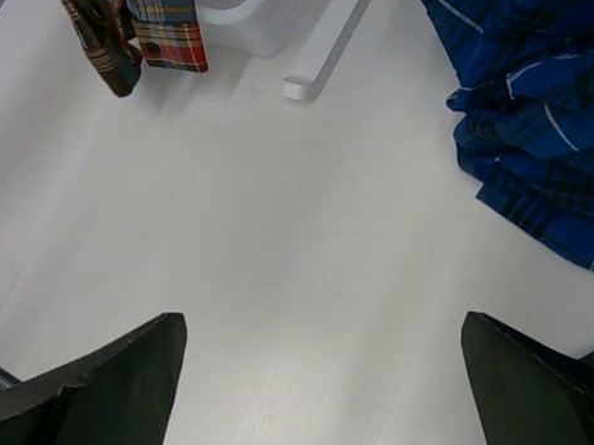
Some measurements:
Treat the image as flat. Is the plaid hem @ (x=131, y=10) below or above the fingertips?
The plaid hem @ (x=131, y=10) appears above the fingertips in the image.
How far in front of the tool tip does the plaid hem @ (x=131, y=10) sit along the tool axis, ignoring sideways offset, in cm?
36.8 centimetres along the approach axis.
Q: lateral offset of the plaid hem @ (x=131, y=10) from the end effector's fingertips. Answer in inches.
My estimate is 6.7 inches left.
